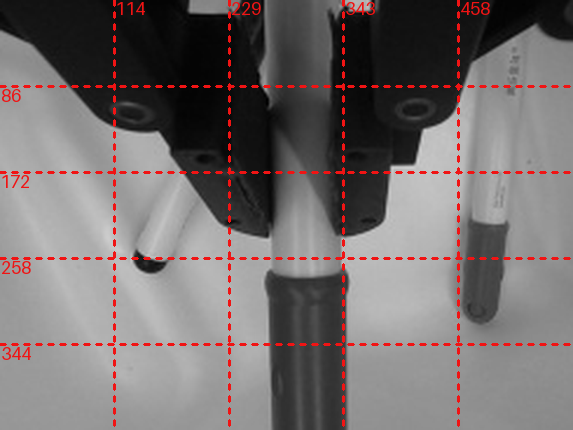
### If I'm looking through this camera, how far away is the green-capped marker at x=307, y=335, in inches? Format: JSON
{"estimate_in": 3.7}

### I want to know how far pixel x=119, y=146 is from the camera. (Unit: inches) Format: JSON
{"estimate_in": 8.8}

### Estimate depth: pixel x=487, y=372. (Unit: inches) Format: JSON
{"estimate_in": 7.1}

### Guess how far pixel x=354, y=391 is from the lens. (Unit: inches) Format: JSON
{"estimate_in": 7.9}

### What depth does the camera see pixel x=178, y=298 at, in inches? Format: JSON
{"estimate_in": 9.5}

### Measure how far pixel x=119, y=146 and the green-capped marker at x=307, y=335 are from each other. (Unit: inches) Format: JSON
{"estimate_in": 6.1}

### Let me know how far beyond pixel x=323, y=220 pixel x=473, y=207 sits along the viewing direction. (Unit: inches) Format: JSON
{"estimate_in": 4.5}

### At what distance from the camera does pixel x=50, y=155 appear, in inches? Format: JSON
{"estimate_in": 8.9}

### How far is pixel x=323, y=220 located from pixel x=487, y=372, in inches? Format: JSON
{"estimate_in": 4.9}

